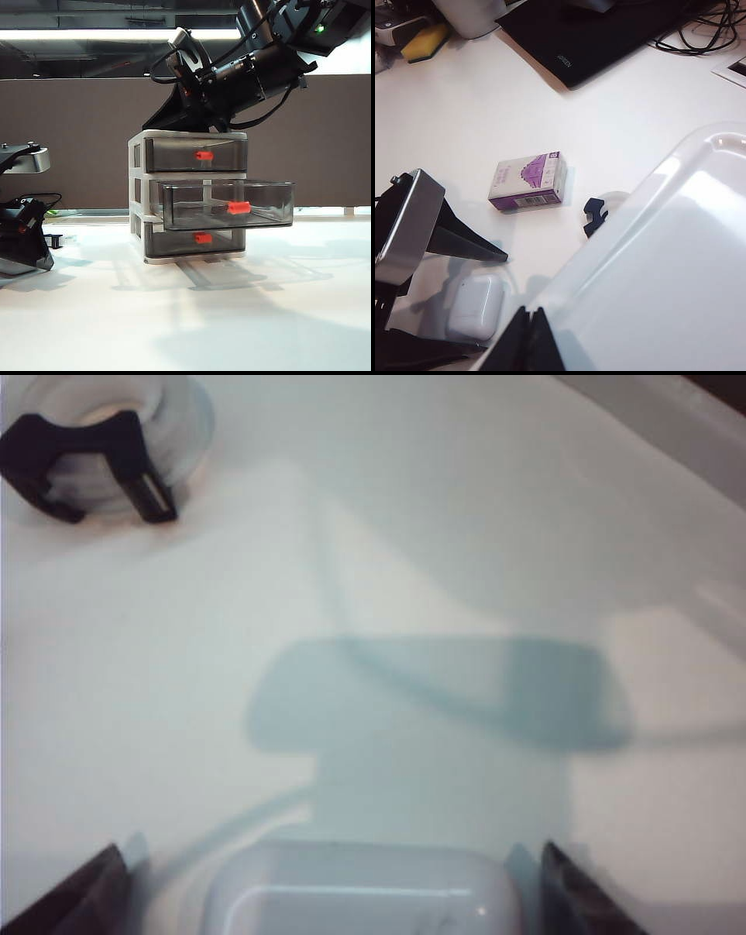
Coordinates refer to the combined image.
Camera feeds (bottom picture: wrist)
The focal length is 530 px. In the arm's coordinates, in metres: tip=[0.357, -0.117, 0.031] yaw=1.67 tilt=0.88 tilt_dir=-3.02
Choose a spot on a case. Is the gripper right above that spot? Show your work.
Case: at (363, 888)
Spot straight below the gripper: (331, 868)
Error right in the image ≈ 0.006 m
Error up in the image ≈ -0.003 m
Image right, in the arm's axes = (cos(yaw), sin(yaw)) = (cos(1.67), sin(1.67)) = (-0.099, 0.995)
Image up, in the arm's axes = (-sin(yaw), cos(yaw)) = (-0.995, -0.099)
Move = error right × image right + error up × image up = 0.006 × (-0.099, 0.995) + (-0.003) × (-0.995, -0.099) = (0.002, 0.006) m
Goal = tip + move = (0.357, -0.117) + (0.002, 0.006) = (0.359, -0.111) m
Distance to move = √(0.002² + 0.006²) = 0.006 m
Lined up (within 0.02 m)? 0.006 < 0.02, so yes
